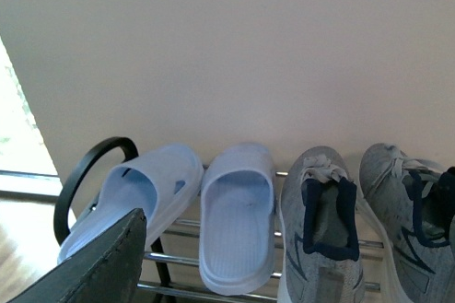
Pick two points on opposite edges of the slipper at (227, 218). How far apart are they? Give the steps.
Physical span ≈ 7.9 cm
Edges: (201, 218), (273, 219)
Span in pixels = √((273 − 201)² + (219 − 218)²) = 72 px
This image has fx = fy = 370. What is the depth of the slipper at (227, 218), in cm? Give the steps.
Depth = focal length × physical span ÷ span in pixels = 370 × 7.9 ÷ 72 = 40.6 cm
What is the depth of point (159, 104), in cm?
53.3
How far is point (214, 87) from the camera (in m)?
0.508
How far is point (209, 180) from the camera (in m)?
0.426
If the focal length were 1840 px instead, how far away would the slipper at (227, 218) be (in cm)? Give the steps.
Depth = focal length × physical span ÷ span in pixels = 1840 × 7.9 ÷ 72 = 201.9 cm
